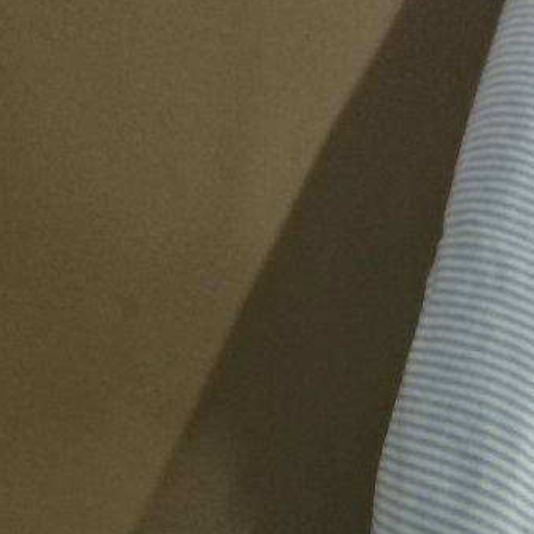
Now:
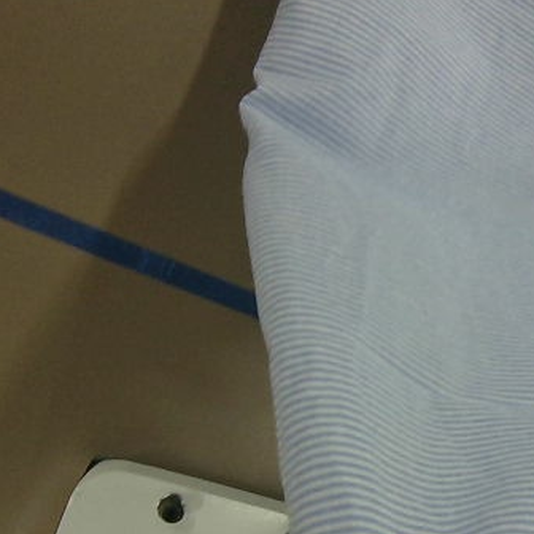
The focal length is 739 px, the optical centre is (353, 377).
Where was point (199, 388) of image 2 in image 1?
out of view
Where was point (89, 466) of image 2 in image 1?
out of view
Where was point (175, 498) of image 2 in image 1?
out of view
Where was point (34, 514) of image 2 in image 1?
out of view
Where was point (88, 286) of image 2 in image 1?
out of view
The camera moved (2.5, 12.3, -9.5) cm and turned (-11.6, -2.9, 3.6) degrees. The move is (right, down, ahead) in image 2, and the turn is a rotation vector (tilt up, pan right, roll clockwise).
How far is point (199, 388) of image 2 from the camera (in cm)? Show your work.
Match in image 1: out of view, so can't triangulate
Estimated depth ≈ 32.0 cm
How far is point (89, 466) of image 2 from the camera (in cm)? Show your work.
Match in image 1: out of view, so can't triangulate
Estimated depth ≈ 31.4 cm
